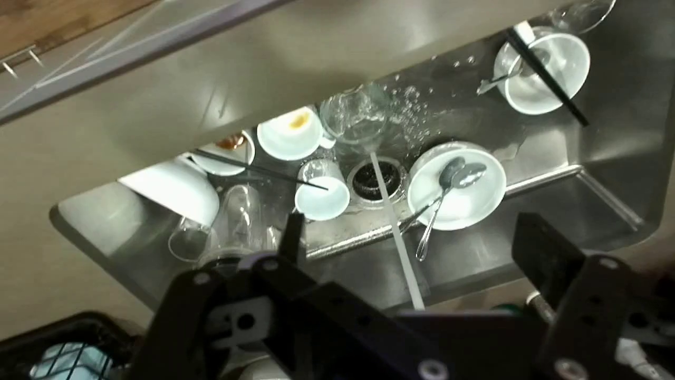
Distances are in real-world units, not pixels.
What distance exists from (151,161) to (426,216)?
1.480ft

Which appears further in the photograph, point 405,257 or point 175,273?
point 175,273

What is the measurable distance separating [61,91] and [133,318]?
0.354 metres

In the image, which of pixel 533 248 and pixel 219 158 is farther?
pixel 219 158

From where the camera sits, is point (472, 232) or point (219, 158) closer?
point (219, 158)

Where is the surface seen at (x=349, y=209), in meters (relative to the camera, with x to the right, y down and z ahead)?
(0.016, 0.034, 0.715)

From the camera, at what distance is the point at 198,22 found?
367 millimetres

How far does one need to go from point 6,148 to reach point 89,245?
0.165 m

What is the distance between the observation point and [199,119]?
37.5 cm

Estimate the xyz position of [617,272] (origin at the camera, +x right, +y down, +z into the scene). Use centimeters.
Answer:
(8.0, 2.3, 11.1)

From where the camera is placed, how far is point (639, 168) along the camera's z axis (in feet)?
1.794

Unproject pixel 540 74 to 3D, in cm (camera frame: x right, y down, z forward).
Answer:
(25.7, -15.1, 49.8)

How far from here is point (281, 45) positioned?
0.339 meters

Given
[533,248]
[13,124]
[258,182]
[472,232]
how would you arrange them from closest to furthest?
1. [533,248]
2. [13,124]
3. [258,182]
4. [472,232]

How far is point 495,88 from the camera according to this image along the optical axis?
594 mm

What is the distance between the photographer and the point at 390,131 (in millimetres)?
623

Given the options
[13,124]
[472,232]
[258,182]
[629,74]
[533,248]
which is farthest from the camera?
[472,232]

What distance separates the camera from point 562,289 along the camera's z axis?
12.8 centimetres

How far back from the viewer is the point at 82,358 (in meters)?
0.536

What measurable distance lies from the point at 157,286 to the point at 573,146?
2.386 ft

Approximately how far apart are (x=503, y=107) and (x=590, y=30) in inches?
5.94

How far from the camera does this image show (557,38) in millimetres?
485

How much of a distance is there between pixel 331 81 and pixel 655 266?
0.602 meters
